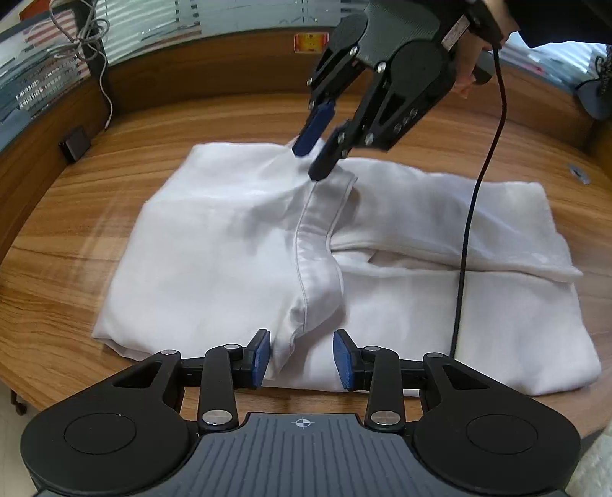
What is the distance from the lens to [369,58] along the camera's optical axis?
0.588ft

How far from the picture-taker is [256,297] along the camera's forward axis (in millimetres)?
182

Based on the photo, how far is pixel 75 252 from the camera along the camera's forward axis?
25.9cm

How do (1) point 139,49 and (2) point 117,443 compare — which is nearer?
(2) point 117,443

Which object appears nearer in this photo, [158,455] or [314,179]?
[158,455]

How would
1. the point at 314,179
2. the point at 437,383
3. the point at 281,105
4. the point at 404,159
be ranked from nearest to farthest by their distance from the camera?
the point at 437,383, the point at 314,179, the point at 404,159, the point at 281,105

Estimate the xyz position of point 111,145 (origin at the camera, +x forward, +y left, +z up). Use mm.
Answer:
(400, 350, 209)

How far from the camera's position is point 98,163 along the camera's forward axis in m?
0.37

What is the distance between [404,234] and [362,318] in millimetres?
82

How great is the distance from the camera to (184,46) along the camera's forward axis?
399mm

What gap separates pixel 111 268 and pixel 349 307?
9.20 inches

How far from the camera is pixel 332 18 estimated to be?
36.5cm

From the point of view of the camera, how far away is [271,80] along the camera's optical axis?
461 millimetres

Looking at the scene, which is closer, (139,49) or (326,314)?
(326,314)

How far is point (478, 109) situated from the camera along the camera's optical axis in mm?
436

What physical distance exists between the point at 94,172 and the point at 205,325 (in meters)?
0.38

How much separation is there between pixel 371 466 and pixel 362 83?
0.55 metres

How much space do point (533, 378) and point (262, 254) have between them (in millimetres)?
235

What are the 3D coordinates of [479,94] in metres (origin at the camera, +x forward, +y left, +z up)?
(0.415, -0.343, 0.326)

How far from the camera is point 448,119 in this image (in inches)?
16.19

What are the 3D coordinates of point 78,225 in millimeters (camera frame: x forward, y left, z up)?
(285, 295, 46)

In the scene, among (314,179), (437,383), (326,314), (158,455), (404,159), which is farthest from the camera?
(404,159)

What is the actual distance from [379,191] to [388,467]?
0.795 feet
